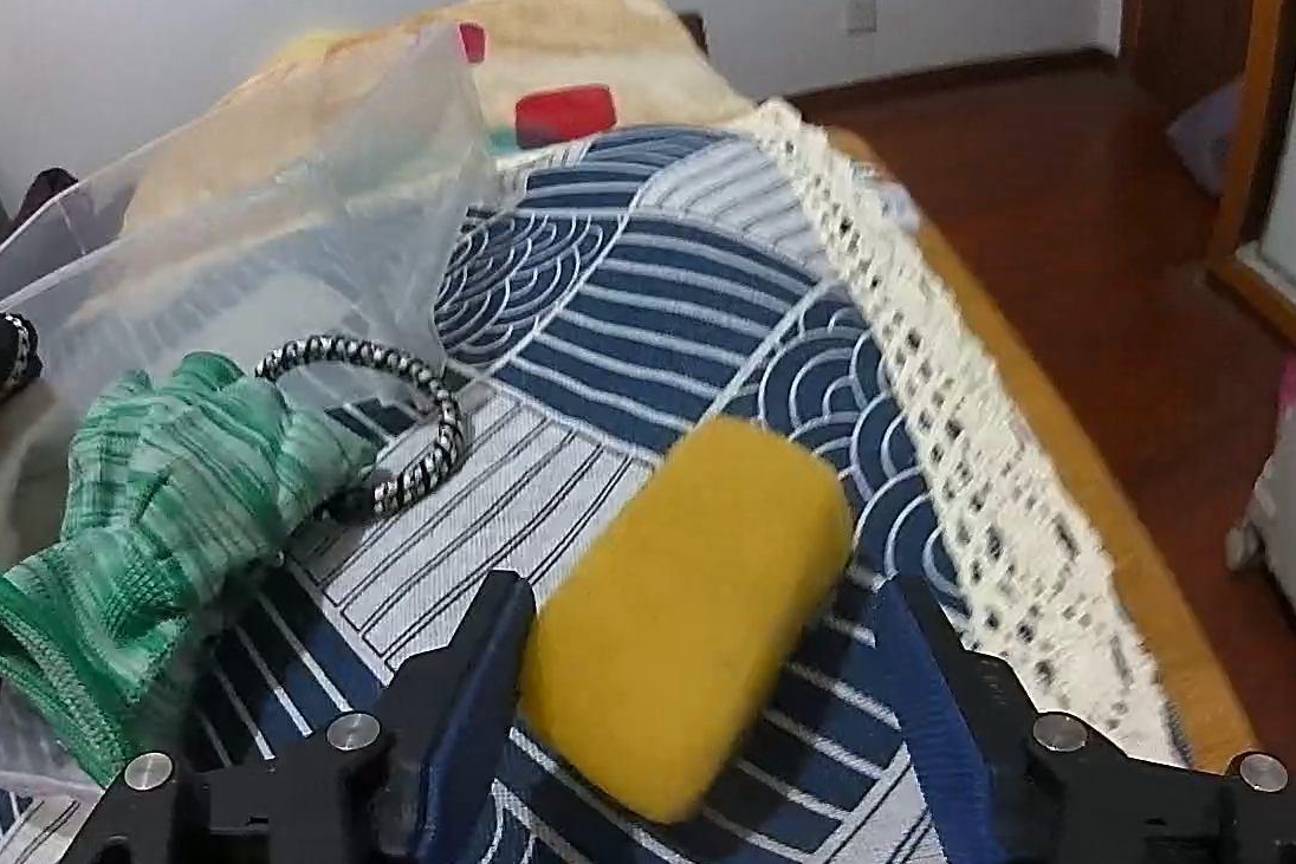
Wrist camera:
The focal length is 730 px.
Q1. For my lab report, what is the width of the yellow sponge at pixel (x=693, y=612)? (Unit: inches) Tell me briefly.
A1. I'd say 1.4 inches.

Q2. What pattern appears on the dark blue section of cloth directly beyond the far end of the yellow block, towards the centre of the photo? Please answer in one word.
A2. Stripes

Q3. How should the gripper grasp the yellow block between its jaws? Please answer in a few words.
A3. Gently, by its opposite sides

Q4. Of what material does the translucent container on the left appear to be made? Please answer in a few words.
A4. Thin, flexible plastic

